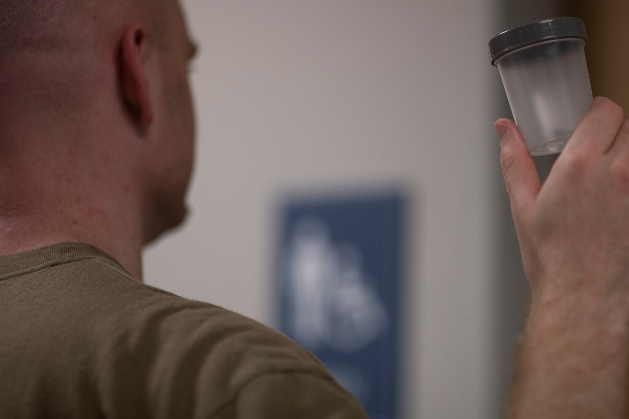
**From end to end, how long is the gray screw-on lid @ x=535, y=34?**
0.06 m

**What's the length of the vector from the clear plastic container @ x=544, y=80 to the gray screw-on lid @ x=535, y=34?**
0.03 m

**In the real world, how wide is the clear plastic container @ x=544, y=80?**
0.05 m

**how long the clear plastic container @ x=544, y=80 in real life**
0.08 m

